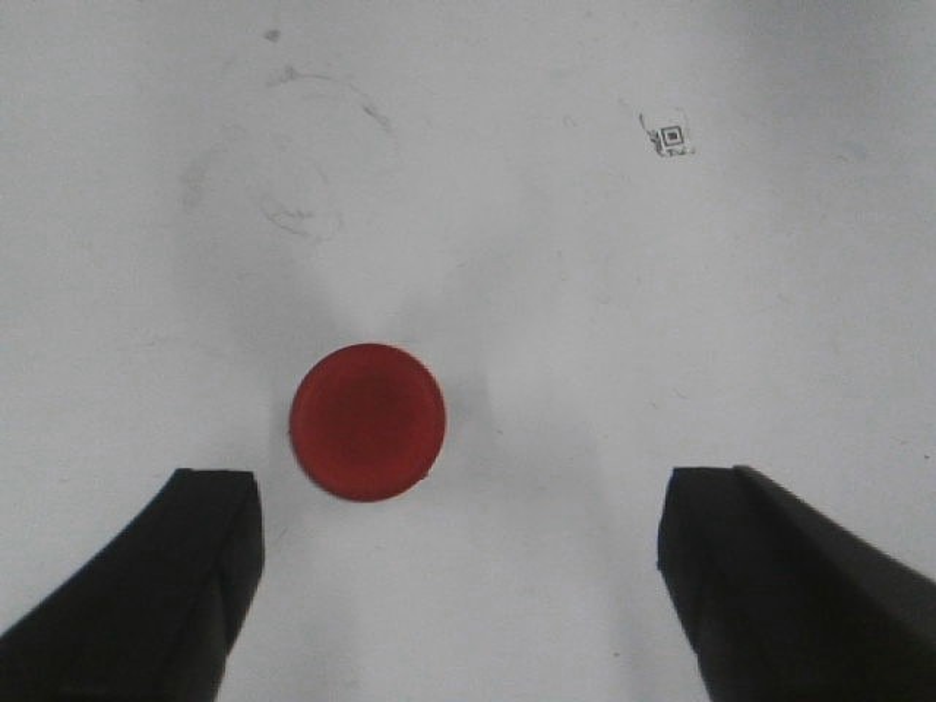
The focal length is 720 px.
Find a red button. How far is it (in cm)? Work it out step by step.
Pixel: (369, 408)
Opposite edges: (367, 344), (367, 500)
Span in pixels = 500 - 344 = 156 px
Real span ≈ 3.9 cm
Depth = focal length × real span / span in pixels = 720 × 3.9 / 156 = 18.0 cm
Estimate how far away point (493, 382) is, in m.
0.26
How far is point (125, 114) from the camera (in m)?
0.26
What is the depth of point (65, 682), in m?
0.07
